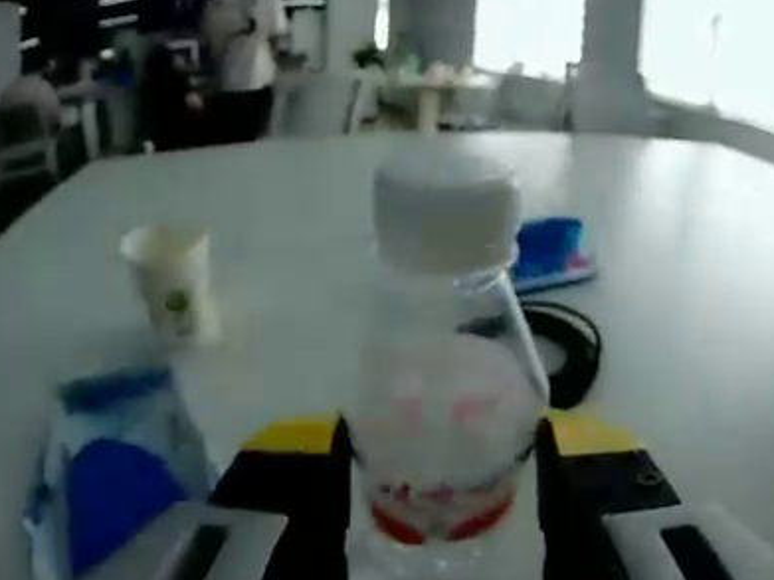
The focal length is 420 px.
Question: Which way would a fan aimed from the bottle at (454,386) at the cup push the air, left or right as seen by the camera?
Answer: left

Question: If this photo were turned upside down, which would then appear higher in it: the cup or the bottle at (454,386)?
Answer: the bottle

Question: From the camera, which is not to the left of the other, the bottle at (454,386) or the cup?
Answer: the bottle

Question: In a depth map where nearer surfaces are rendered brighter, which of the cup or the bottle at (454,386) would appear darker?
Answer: the cup

